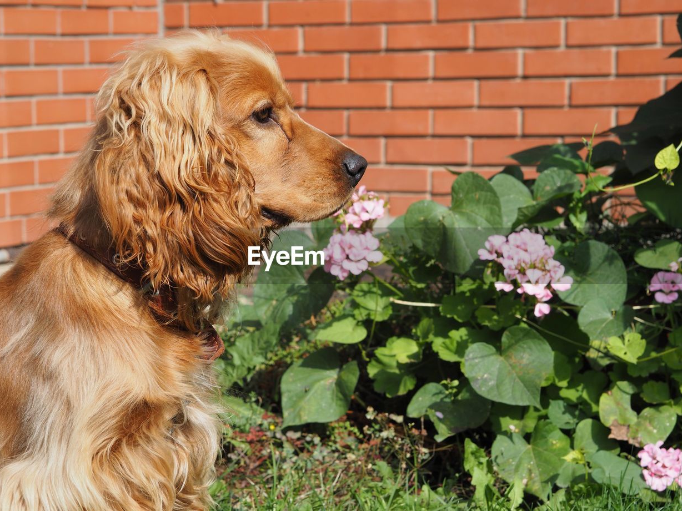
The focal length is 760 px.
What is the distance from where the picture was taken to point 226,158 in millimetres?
2217

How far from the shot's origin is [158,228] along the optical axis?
2.07m

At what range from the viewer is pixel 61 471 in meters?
1.98

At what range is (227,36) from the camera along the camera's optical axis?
2.54 m

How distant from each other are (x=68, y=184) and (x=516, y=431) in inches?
68.4

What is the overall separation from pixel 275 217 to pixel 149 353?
614 millimetres

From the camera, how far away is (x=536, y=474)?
2.64 metres

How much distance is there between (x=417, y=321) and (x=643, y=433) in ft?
3.57

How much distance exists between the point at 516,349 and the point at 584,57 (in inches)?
99.5

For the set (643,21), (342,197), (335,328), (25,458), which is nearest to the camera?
(25,458)

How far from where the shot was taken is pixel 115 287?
209 centimetres

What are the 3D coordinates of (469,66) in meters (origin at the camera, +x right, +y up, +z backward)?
(0.79, 1.17, -4.74)

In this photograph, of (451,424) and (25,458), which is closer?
(25,458)

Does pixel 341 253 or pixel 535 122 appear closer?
pixel 341 253

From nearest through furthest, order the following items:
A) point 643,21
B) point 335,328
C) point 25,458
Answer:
point 25,458 < point 335,328 < point 643,21

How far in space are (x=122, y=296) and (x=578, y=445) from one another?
1691 millimetres

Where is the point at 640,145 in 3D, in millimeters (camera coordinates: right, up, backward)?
(1200, 444, -3078)

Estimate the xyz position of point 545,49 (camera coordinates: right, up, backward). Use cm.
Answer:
(122, 124, -458)

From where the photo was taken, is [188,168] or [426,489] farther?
[426,489]

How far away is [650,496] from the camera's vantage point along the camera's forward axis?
8.37 feet

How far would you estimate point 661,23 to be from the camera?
14.3 ft

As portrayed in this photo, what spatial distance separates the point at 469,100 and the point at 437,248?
215 cm

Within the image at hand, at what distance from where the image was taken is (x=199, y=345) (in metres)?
2.26
